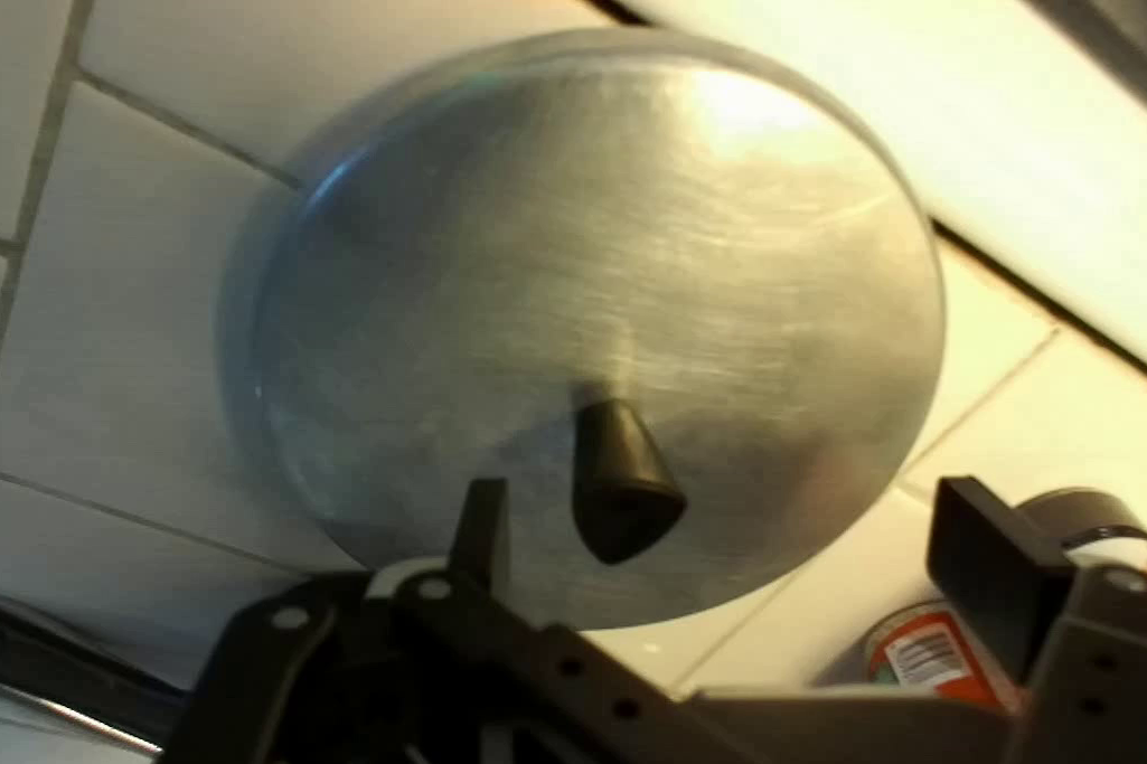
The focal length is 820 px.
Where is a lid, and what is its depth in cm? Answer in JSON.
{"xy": [566, 280], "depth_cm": 16.1}
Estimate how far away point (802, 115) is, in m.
0.149
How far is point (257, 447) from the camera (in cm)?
21.3
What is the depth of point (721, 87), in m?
0.145
